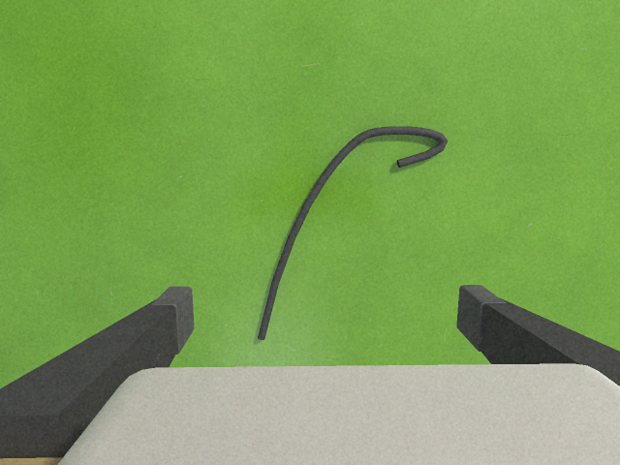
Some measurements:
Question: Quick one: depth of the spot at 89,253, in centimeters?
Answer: Depth: 25.9 cm.

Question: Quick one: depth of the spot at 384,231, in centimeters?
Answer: Depth: 26.3 cm.

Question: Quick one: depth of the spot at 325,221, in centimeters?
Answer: Depth: 26.0 cm.

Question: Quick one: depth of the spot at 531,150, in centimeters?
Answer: Depth: 25.4 cm.

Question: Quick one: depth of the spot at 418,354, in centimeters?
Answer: Depth: 28.3 cm.

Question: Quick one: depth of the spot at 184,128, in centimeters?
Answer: Depth: 24.4 cm.

